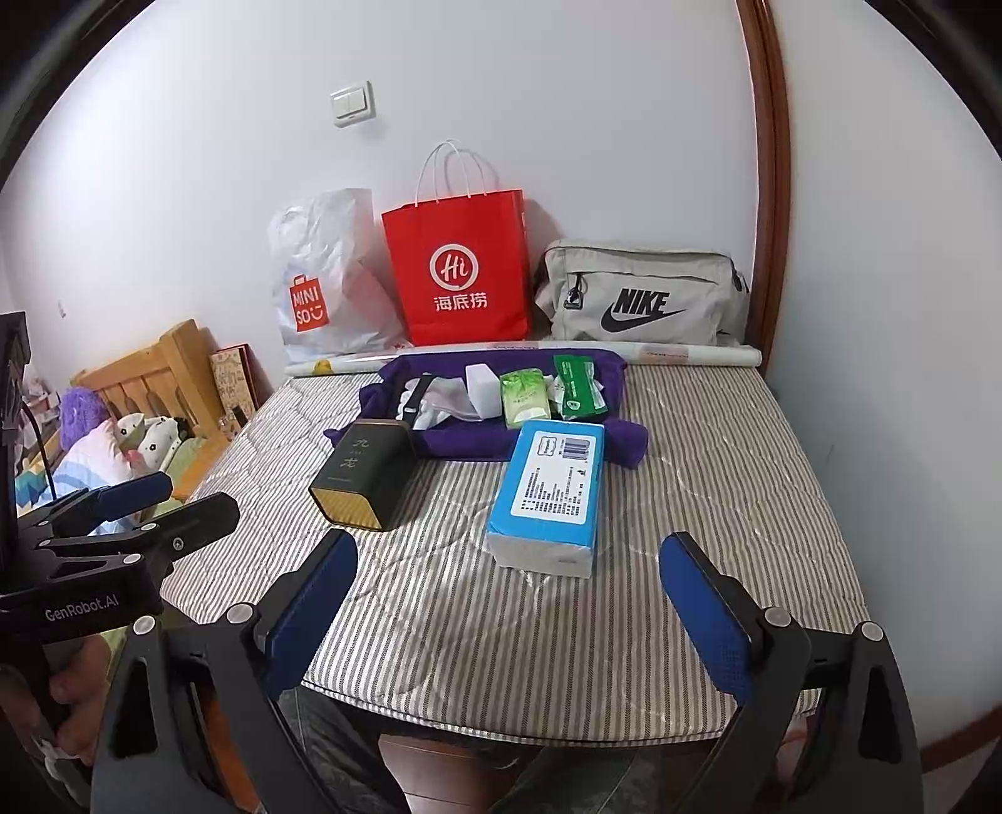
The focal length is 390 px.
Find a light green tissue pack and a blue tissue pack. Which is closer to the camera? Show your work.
Light green tissue pack: pixel (523, 388), depth ≈ 47.5 cm
Blue tissue pack: pixel (544, 515), depth ≈ 31.8 cm
Compare the depths: 31.8 < 47.5
Answer: blue tissue pack
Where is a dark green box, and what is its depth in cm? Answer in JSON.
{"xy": [360, 484], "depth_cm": 36.2}
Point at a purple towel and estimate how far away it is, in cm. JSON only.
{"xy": [457, 439], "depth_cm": 45.3}
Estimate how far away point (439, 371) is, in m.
0.613
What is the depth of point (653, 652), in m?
0.263
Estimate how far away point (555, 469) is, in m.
0.360
